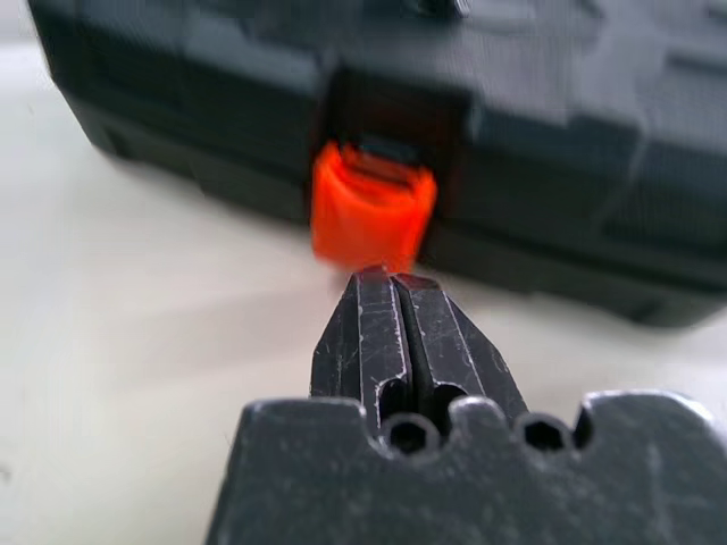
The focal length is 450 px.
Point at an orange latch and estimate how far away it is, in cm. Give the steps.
Pixel: (372, 201)
Edges: (313, 196), (424, 229)
Size in the image = √((424 − 313)² + (229 − 196)²) = 116 px
Real size ≈ 3.1 cm
Distance = focal length × real size ÷ size in the image = 450 × 3.1 ÷ 116 = 12.0 cm
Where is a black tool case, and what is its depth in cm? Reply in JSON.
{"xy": [566, 119], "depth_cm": 10.6}
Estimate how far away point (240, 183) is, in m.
0.14
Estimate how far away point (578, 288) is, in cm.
13.7
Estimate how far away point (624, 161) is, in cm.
10.6
